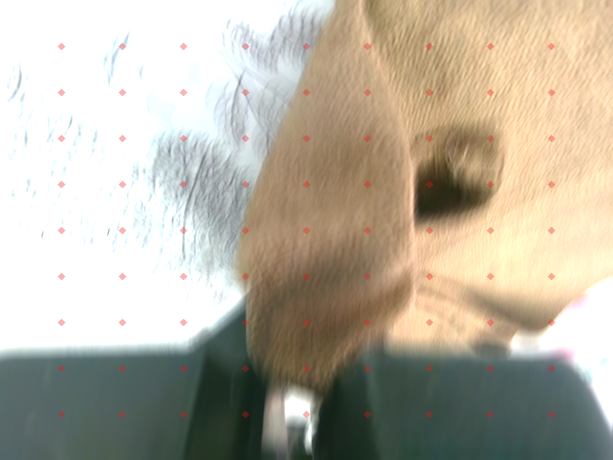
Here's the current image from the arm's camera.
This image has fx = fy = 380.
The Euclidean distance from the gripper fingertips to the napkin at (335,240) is 3 inches.
